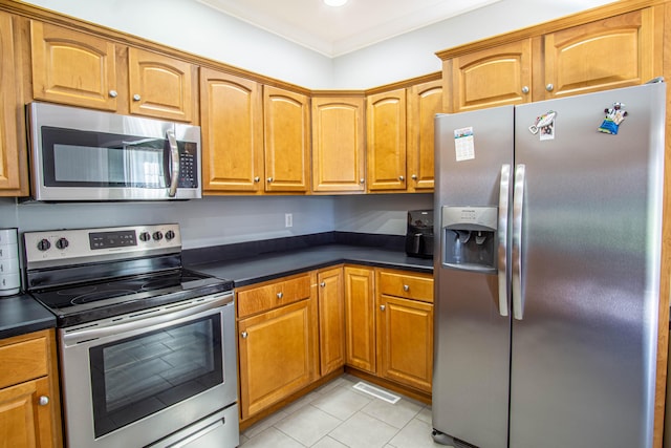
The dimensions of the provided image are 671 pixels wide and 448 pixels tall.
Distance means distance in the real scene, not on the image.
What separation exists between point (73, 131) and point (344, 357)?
2121 millimetres

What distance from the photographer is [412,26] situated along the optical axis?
115 inches

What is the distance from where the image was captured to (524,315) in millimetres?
1724

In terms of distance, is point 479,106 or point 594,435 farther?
point 479,106

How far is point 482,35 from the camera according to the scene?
2.59 m

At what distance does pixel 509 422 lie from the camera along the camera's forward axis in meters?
1.80

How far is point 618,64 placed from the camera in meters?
1.70

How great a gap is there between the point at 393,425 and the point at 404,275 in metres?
0.88

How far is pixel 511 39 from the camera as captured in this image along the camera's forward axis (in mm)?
1971

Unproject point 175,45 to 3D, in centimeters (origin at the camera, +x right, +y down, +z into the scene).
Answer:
(-102, -113, 237)

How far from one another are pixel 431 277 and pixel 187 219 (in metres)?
1.59

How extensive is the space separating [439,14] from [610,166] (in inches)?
72.1

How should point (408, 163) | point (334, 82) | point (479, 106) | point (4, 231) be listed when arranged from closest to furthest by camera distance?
point (4, 231) < point (479, 106) < point (408, 163) < point (334, 82)

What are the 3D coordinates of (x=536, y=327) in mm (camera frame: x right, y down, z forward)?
(918, 475, 1703)

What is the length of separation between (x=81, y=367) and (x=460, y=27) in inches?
118

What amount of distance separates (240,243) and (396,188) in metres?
1.21

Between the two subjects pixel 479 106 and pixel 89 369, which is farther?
pixel 479 106

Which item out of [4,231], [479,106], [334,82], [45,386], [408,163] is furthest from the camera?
[334,82]

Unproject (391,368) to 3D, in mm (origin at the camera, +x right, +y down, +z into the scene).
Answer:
(374, 964, 2482)

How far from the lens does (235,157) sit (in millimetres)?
2311

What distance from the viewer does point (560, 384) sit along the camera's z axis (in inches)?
65.2

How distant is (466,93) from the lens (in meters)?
2.15

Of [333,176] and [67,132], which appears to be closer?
[67,132]
